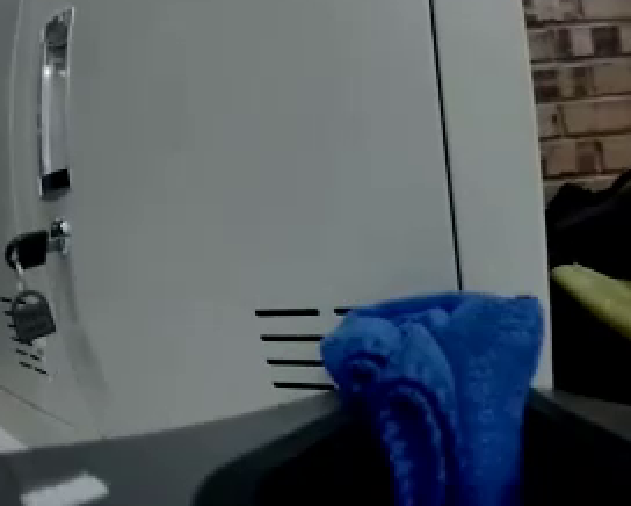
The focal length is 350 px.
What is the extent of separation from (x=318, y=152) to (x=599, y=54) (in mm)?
532

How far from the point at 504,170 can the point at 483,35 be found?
0.146 feet

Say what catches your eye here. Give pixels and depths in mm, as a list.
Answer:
- door (247, 29): 126 mm
- blue cloth (446, 432): 80 mm

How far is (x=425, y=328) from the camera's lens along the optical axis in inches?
3.42

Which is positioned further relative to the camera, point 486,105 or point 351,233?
point 351,233

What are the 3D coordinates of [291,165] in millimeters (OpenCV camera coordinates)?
(-9, -31, 128)

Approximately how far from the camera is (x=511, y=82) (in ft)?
0.29

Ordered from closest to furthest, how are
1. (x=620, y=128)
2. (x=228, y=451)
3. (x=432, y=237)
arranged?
1. (x=228, y=451)
2. (x=432, y=237)
3. (x=620, y=128)

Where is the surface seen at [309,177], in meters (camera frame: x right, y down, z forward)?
(-0.003, -0.026, 0.125)

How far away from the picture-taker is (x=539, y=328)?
0.07m

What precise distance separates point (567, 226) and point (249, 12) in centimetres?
20.6

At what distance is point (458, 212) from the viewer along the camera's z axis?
0.10 metres

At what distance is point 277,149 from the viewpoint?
12.9 centimetres

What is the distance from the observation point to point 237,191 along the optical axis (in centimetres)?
14.1

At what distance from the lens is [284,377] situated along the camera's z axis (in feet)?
0.49

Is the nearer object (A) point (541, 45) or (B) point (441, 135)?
(B) point (441, 135)

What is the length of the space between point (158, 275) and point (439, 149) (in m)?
0.14

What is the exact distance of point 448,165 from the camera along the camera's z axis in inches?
4.01
